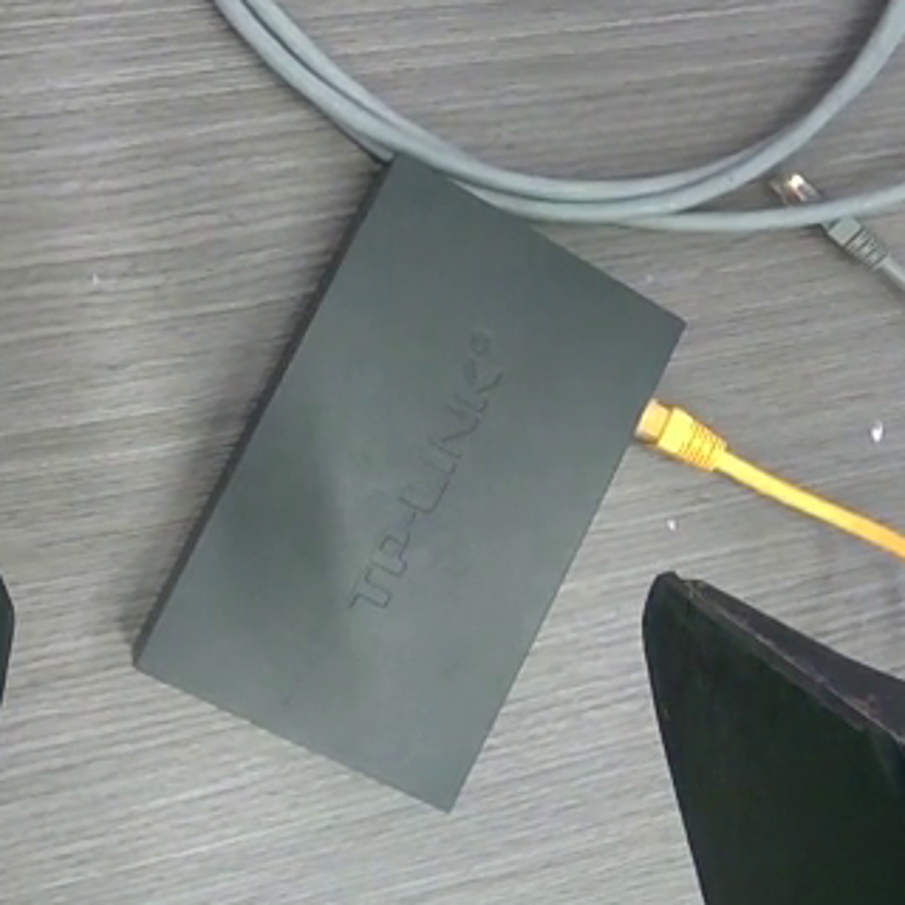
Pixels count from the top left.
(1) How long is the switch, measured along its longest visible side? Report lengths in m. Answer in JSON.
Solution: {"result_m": 0.157}
